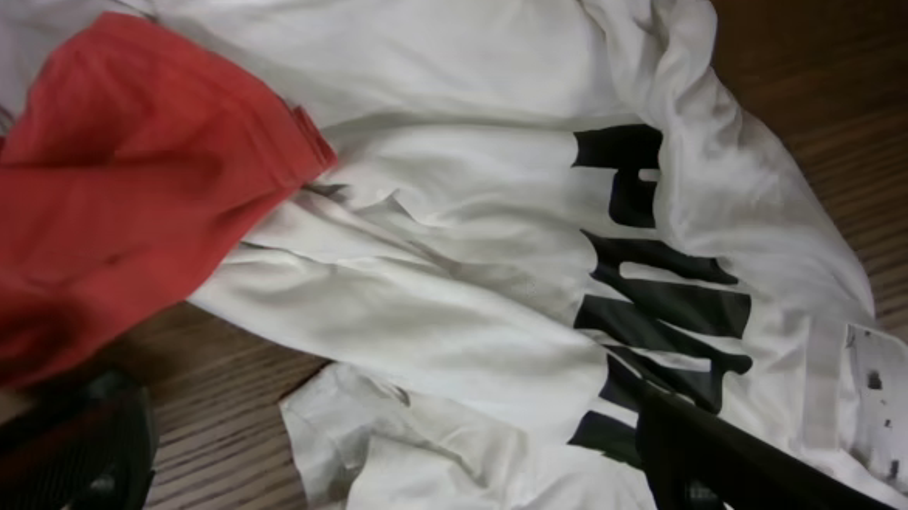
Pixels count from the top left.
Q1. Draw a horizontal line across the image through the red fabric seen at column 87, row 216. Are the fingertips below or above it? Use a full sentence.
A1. In the image, the fingertips are below the red fabric seen at column 87, row 216.

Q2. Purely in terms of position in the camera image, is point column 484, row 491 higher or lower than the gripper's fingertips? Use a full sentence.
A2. Point column 484, row 491 is lower in the camera image.

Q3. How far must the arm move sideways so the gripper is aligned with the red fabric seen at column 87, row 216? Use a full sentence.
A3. To be in line with the red fabric, the fingertips should slide 115 millimeters to the left.

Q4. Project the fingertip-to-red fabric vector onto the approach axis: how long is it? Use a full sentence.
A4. Counting only the direction the gripper points, the red fabric is ahead of the jaw tips by 91 millimeters.

